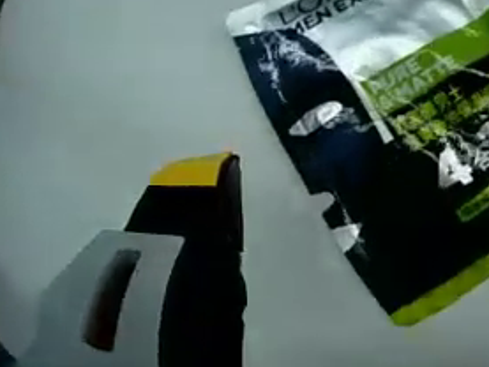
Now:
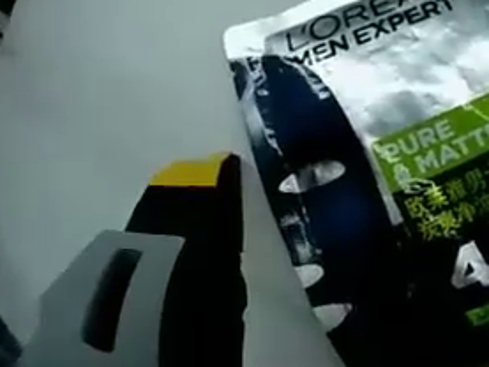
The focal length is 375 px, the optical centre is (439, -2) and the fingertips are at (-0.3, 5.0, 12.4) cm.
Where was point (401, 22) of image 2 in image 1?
out of view
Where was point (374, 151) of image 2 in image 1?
[363, 88]
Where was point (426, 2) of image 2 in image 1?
out of view
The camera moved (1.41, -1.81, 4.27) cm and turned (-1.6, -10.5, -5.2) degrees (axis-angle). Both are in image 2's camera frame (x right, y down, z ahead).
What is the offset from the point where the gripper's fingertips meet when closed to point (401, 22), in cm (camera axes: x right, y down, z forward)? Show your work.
In image 1: out of view, so can't triangulate
Estimated depth ≈ 14.0 cm
Right of the camera = (x − centre x) × depth / focal length = (401 − 439) × 14.0 / 375 = -1.4 cm
Down from the camera = (y − centre y) × depth / focal length = (22 − (-2)) × 14.0 / 375 = 0.9 cm
From the fingertips = (right, down, depth) − fingertips = (-1.4, 0.9, 14.0) − (-0.3, 5.0, 12.4) = (-1.1, -4.1, 1.6) cm
Between the fingers? no
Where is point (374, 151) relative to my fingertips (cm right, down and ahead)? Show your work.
In image 1: (363, 88)
Lens distortion: too large to triangulate
Estimated depth ≈ 11.4 cm
Right of the camera ≈ -2.1 cm
Down from the camera ≈ 5.0 cm
From the fingertips = (right, down, depth) − fingertips = (-2.1, 5.0, 11.4) − (-0.3, 5.0, 12.4) = (-1.8, 0.0, -1.0) cm
Between the fingers? yes
